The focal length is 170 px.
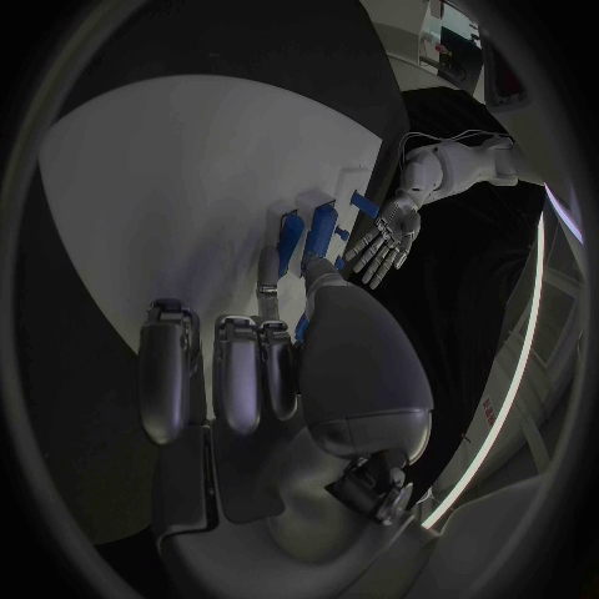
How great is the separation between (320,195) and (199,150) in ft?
0.42

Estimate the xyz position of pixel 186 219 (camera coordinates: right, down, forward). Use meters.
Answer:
(-0.060, -0.035, 0.078)

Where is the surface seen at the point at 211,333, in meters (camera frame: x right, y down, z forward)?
(-0.077, 0.026, 0.142)

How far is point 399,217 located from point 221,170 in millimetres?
390

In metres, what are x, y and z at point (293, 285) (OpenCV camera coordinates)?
(-0.002, -0.015, 0.237)

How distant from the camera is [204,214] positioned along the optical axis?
85 millimetres

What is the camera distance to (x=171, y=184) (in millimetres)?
62

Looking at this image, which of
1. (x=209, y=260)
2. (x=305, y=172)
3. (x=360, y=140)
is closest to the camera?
(x=209, y=260)

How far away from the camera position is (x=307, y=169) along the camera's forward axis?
5.48 inches

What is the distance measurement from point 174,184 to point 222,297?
0.278ft

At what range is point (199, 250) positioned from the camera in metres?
0.09

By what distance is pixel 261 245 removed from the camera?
0.14m

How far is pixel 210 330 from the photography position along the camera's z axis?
5.47 inches

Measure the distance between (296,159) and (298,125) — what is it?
0.02 metres

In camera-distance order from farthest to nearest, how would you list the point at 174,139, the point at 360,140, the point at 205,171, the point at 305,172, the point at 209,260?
1. the point at 360,140
2. the point at 305,172
3. the point at 209,260
4. the point at 205,171
5. the point at 174,139

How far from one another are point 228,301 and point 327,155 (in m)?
0.15

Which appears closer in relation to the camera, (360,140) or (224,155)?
(224,155)

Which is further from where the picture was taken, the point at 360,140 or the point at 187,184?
the point at 360,140

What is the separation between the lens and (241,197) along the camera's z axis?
0.333ft

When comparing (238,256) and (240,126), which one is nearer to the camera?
(240,126)

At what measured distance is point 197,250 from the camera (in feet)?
0.31

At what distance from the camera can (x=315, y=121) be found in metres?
0.11

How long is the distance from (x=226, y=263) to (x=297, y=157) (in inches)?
3.59
